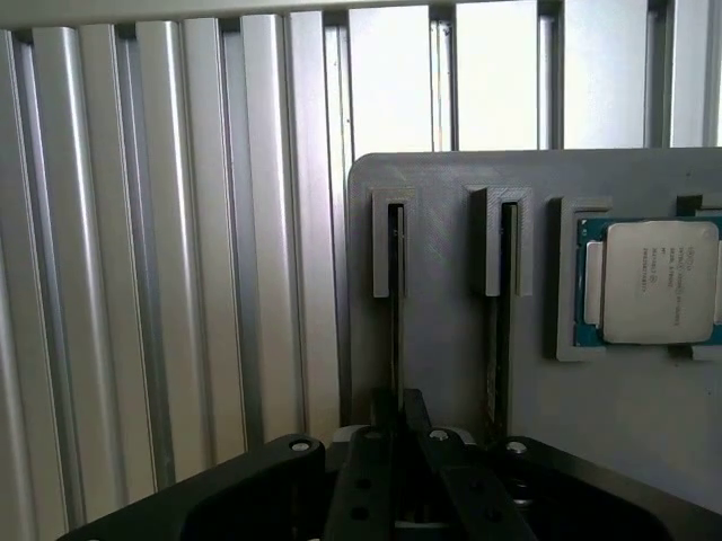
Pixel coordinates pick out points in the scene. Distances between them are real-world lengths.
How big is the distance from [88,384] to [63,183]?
0.08 metres

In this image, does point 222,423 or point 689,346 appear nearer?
point 689,346

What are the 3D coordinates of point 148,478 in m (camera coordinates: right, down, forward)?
(-0.088, 0.085, 0.183)

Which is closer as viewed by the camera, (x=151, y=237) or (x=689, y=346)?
(x=689, y=346)

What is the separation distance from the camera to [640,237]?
147 mm

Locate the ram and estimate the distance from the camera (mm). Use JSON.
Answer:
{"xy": [398, 296], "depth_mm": 149}

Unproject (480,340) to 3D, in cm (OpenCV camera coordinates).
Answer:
(4.5, 2.4, 16.5)

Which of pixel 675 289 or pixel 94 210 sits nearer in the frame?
pixel 675 289

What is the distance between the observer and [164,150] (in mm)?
172

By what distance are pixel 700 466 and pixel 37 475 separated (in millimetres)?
266

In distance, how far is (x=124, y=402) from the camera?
181mm

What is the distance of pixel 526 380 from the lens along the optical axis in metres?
0.17

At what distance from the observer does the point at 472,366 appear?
6.54 inches

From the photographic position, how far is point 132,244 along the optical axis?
17.6 cm

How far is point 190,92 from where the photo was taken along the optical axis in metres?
0.17

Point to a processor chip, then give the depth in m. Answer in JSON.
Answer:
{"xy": [659, 283], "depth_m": 0.148}

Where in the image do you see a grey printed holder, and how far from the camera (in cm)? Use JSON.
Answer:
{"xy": [450, 180], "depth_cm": 16.0}

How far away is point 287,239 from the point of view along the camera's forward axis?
17.3 cm

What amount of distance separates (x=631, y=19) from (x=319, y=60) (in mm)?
115

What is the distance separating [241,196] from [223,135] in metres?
0.02
